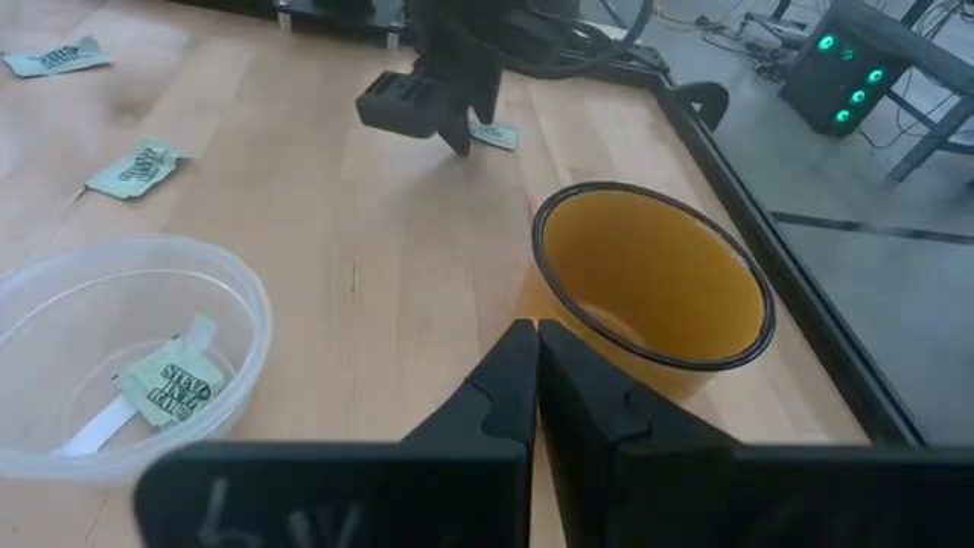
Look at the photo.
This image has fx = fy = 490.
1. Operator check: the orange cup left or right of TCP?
Right for the orange cup.
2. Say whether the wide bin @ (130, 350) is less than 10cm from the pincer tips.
no
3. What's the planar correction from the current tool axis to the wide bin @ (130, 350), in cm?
Go 17.9cm to the left and 5.8cm down.
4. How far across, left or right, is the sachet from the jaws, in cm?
Close to 15.0cm to the left.
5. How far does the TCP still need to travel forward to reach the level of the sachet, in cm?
9.1cm along the approach axis.
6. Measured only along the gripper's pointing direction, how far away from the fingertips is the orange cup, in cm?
Approximately 16.0cm.
